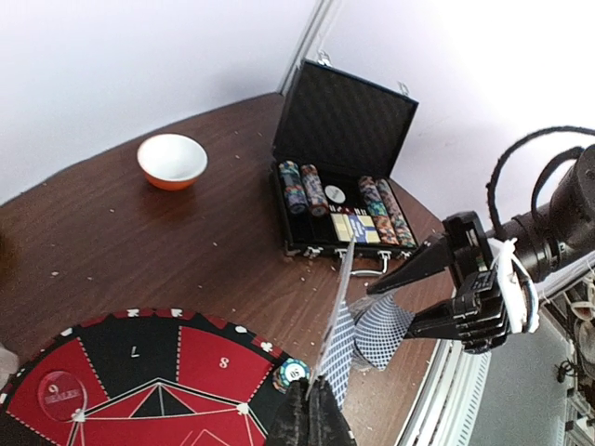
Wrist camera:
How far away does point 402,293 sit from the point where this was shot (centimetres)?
Looks like 57.5 cm.
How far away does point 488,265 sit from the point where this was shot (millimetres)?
About 198 mm from the camera.
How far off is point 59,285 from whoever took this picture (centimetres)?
I'd say 32.8 cm.
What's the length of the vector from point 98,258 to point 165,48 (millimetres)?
Roughly 380 mm in a straight line.
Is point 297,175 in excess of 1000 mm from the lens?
no
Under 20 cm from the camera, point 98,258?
no
